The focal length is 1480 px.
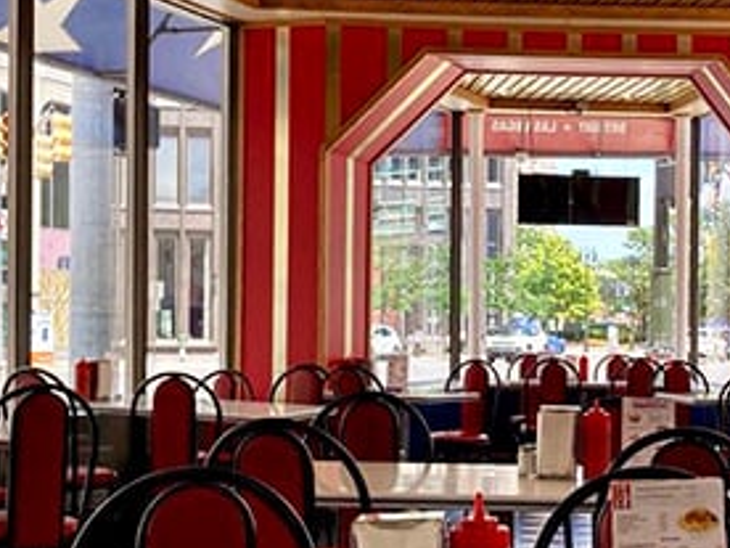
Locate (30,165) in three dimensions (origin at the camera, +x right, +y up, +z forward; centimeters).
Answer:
(-167, 54, 770)

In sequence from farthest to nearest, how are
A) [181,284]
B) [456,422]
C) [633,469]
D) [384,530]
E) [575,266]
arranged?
[575,266] > [456,422] > [181,284] > [633,469] > [384,530]

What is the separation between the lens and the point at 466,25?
952 cm

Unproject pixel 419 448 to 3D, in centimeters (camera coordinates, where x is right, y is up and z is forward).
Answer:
(36, -116, 979)

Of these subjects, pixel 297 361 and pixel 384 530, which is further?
pixel 297 361

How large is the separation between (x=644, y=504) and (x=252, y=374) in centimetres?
749

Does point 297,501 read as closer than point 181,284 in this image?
Yes

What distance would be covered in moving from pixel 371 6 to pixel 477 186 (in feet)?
10.4

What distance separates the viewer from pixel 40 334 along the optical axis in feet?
26.0

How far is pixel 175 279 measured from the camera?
9189 mm

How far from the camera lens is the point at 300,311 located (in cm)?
948

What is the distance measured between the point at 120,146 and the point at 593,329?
5.34 m

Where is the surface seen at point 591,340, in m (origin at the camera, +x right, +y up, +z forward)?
(1.98, -0.58, 12.83)

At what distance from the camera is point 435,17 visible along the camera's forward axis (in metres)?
9.46

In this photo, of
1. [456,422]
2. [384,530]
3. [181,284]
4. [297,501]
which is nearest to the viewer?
[384,530]

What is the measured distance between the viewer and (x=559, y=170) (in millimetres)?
12611

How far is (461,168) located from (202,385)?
18.5 ft

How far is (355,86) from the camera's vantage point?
948cm

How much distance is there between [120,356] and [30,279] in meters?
1.24

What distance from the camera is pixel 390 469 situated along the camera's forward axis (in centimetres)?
504

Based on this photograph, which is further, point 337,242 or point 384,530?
point 337,242

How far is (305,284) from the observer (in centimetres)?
949

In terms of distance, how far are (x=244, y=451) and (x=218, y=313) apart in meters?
5.50
